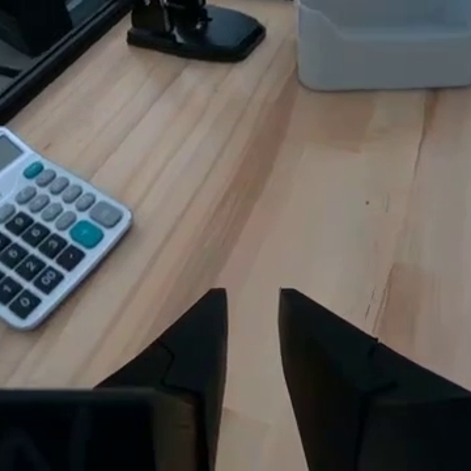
distance from fingertips to the calculator ... 26.7 cm
